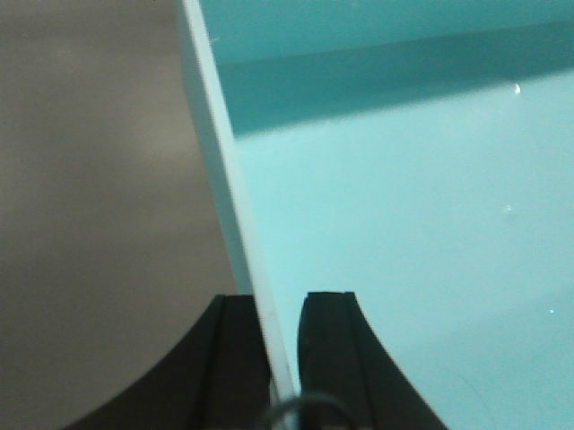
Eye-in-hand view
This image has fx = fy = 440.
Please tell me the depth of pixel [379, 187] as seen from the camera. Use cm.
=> 22.0 cm
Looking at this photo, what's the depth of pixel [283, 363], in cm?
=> 8.5 cm
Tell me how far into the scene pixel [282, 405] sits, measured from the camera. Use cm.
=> 7.7 cm
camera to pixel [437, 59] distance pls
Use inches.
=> 9.9 in
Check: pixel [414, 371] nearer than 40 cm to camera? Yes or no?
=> yes
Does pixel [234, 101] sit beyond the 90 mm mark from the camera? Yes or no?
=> yes
